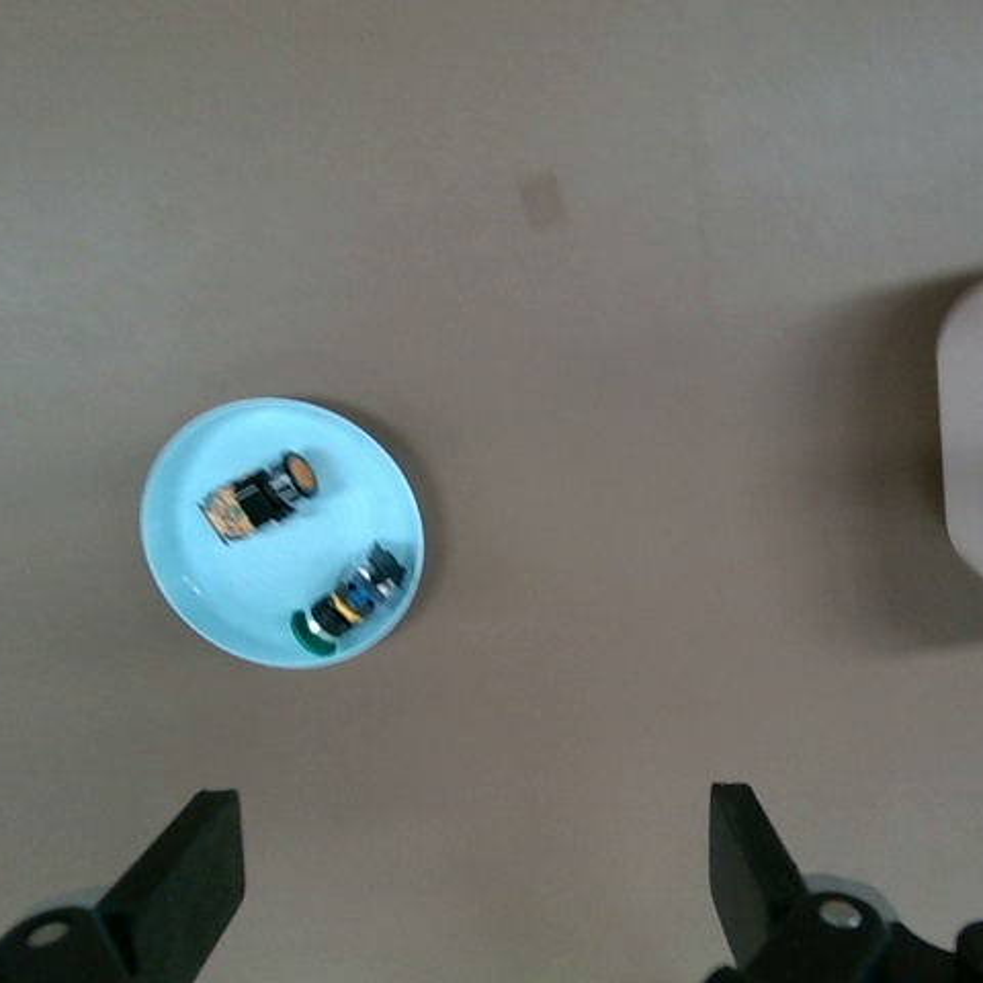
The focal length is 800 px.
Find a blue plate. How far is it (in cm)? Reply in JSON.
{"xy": [240, 592], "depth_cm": 55.1}
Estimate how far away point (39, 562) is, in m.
0.55
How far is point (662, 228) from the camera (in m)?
0.49
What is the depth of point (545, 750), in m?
0.59
